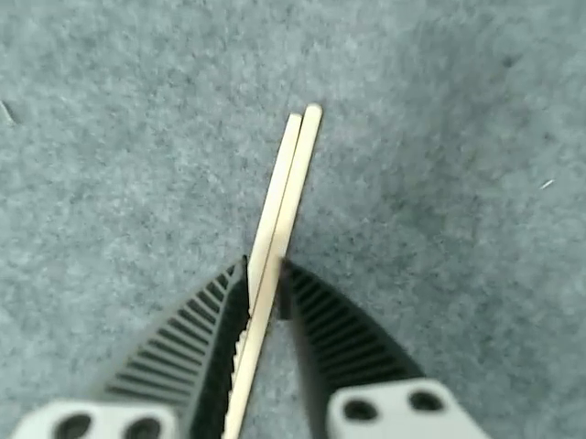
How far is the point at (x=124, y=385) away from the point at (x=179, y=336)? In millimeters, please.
15 millimeters
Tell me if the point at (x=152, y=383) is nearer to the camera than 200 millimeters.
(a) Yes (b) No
(a)
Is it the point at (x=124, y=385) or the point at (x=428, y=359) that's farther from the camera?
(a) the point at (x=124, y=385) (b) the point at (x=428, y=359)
(b)
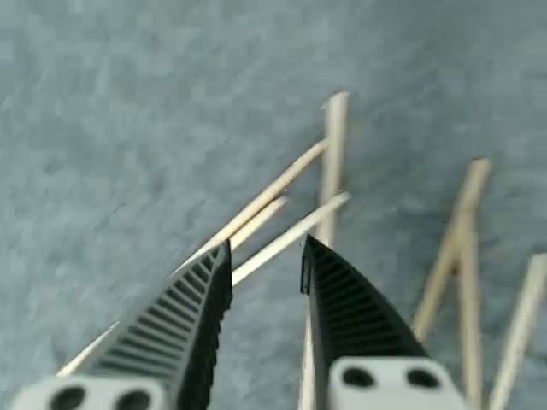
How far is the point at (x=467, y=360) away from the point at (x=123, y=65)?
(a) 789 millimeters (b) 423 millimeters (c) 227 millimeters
(c)
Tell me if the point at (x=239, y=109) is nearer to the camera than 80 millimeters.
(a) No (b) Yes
(a)
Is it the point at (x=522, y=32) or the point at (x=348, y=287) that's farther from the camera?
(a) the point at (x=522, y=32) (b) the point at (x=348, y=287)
(a)
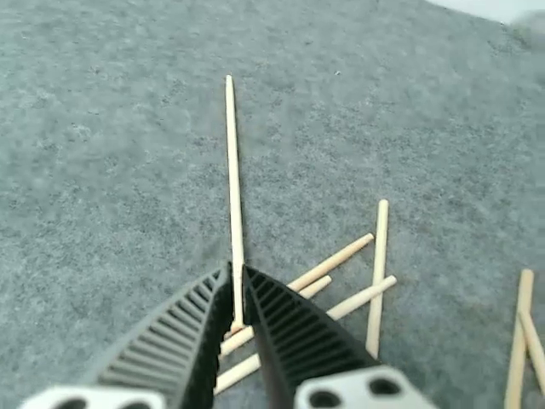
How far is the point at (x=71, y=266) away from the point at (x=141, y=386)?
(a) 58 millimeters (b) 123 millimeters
(b)
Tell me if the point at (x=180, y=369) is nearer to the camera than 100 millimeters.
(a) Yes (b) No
(a)
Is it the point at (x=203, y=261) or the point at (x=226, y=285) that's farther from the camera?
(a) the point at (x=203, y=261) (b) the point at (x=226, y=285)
(a)
